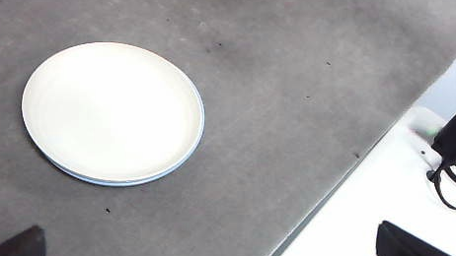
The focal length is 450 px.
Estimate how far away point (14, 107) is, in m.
0.53
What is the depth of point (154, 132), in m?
0.53
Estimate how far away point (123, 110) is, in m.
0.54
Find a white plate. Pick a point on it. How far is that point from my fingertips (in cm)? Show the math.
Where the fingertips would meet: at (216, 235), depth ~ 12.3 cm
White plate: at (114, 113), depth ~ 53.7 cm
Ahead = object depth - fingertip depth = 53.7 - 12.3 = 41.4 cm
Right of the fingertips ~ -11.9 cm
Down from the fingertips ~ -4.7 cm
Straight-line distance = sqrt(ahead**2 + right**2 + down**2) = sqrt(41.4**2 + (-11.9)**2 + (-4.7)**2) = 43.3 cm
